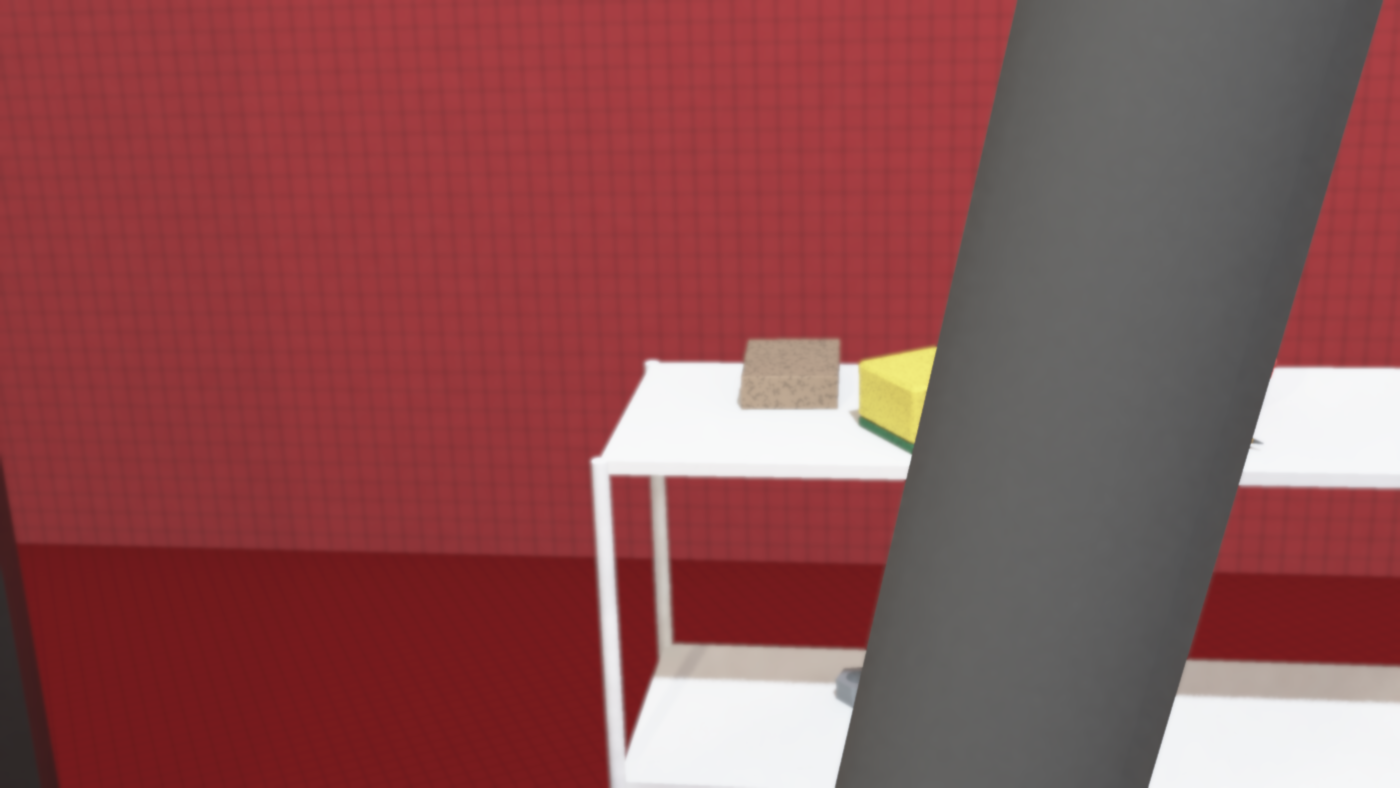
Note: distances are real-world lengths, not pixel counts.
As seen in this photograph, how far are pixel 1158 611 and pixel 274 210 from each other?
2947mm

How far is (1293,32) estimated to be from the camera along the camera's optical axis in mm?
206

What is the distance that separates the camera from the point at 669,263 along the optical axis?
2.975 metres

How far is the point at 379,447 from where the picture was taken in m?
3.164

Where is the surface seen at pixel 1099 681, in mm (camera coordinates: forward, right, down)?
(233, 54, 39)

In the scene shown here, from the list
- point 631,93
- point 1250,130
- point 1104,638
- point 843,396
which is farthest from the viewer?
point 631,93

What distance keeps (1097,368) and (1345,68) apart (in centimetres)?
4.7

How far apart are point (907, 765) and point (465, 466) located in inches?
115.95

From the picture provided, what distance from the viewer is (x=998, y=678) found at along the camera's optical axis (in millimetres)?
234

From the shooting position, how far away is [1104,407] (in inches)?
8.67

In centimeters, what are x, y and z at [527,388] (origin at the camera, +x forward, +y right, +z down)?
(308.6, -30.8, -1.0)

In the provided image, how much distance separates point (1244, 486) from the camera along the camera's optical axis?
2962 mm

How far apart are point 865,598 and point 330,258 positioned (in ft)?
3.648

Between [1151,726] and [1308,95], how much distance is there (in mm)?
89

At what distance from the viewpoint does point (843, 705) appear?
104.3cm

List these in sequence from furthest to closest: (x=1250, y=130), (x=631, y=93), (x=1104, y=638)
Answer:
(x=631, y=93) > (x=1104, y=638) > (x=1250, y=130)

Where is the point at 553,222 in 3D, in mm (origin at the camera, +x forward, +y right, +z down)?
(2980, -253, -296)

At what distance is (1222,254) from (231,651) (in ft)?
9.234

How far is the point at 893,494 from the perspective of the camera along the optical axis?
305.5cm

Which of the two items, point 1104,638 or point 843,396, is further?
point 843,396

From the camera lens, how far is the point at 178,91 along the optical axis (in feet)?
9.833

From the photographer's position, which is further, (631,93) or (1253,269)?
(631,93)
